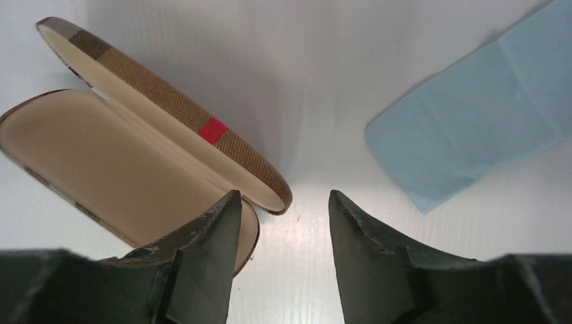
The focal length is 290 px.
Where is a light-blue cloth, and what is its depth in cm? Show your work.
Location: (479, 114)
Opposite edges: (461, 60), (521, 157)
Apparent size = √((521 − 461)² + (157 − 60)²) = 114 px
Physical size ≈ 6.8 cm
Distance = focal length × physical size ÷ apparent size = 290 × 6.8 ÷ 114 = 17.3 cm
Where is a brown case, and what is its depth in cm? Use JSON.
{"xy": [115, 169], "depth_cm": 16.4}
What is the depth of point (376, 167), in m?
0.182
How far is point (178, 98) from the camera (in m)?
0.135
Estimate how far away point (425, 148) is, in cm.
17.5
